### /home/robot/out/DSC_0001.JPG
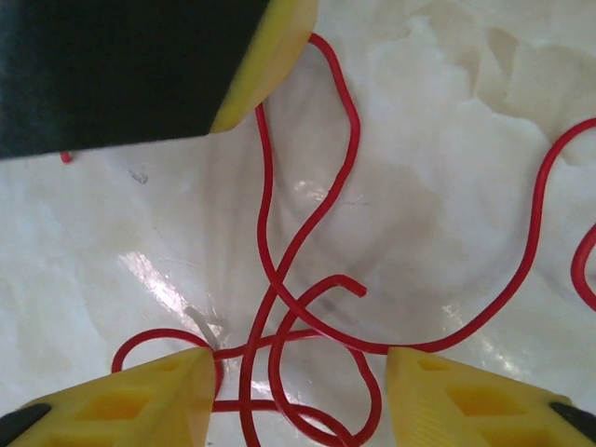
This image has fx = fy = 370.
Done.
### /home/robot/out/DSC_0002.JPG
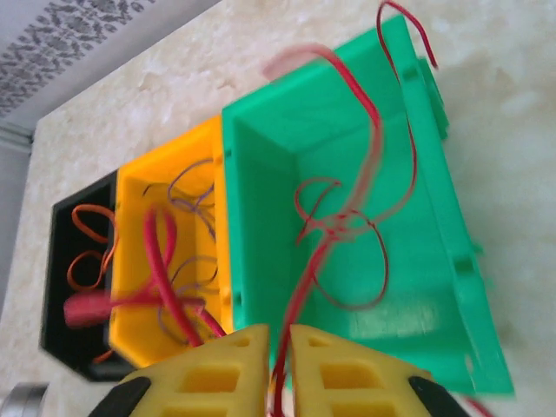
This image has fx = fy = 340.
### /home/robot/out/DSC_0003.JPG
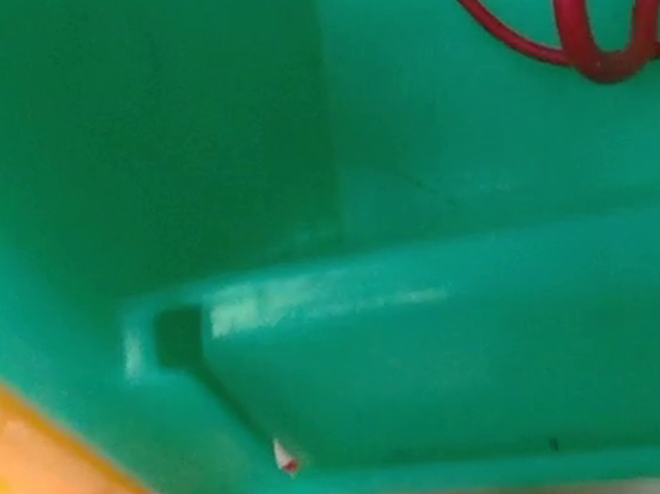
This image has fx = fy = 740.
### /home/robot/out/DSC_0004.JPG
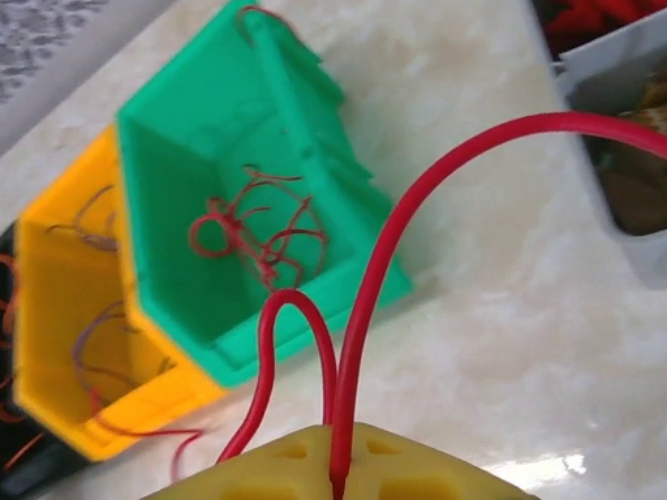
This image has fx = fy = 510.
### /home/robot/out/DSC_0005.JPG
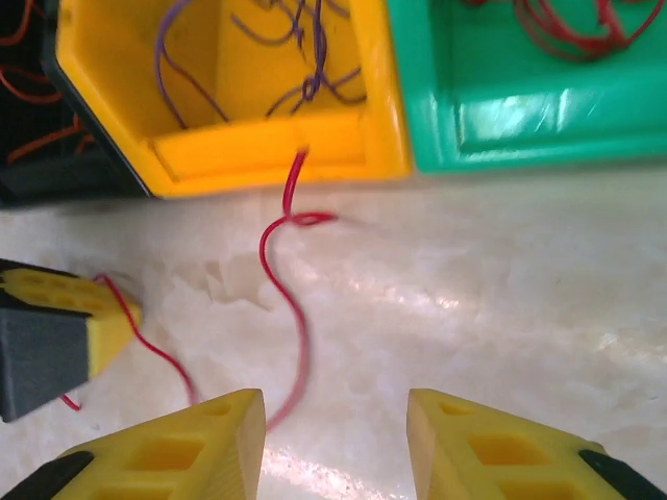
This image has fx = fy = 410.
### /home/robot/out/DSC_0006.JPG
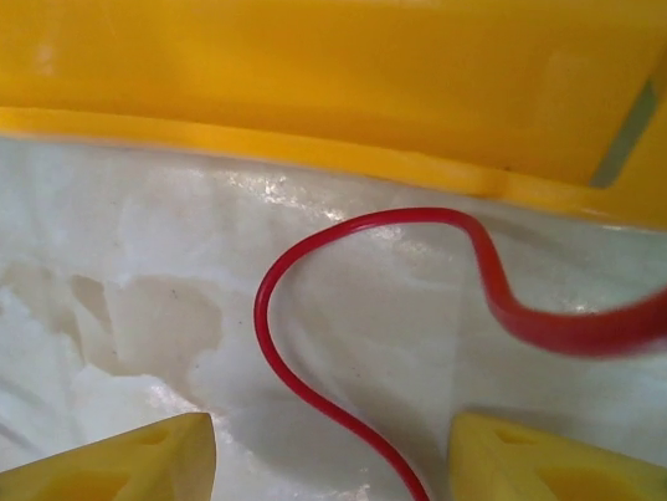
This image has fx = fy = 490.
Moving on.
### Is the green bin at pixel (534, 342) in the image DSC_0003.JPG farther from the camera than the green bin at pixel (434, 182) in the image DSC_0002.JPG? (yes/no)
No

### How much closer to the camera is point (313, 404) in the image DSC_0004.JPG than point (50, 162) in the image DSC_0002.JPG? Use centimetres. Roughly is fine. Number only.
30

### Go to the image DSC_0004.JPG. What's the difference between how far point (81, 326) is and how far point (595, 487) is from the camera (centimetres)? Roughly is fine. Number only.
16

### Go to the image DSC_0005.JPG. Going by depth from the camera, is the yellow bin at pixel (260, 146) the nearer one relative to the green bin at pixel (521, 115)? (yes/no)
No

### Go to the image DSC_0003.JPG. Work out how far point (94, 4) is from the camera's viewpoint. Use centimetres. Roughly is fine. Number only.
6

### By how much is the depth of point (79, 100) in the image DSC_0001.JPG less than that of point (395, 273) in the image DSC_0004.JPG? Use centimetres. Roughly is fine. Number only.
19

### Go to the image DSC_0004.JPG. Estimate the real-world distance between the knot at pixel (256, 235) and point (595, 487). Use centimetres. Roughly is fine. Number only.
22

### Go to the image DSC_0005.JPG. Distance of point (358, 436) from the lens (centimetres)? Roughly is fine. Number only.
18

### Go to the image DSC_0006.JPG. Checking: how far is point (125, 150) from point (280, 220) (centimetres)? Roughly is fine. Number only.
4

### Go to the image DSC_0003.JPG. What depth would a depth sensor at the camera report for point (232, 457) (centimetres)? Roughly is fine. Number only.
6

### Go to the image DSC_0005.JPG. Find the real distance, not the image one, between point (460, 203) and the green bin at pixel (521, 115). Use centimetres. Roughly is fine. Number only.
5

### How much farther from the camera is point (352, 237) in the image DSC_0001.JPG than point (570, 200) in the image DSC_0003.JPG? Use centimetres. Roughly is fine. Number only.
3

